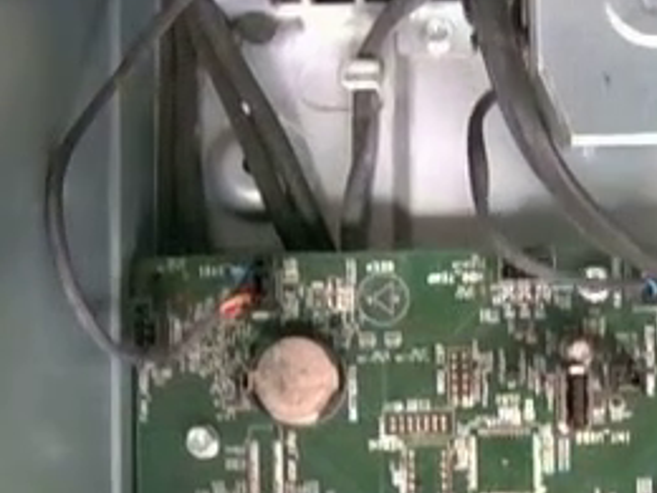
the surface at 324,41 camera range (mm) = 267
estimated 3D distance, the surface at 577,481 to the surface at 324,41 (mm) = 129
the surface at 572,352 depth value (mm) = 222
spatial distance the surface at 145,44 to the surface at 451,471 (mm) = 120
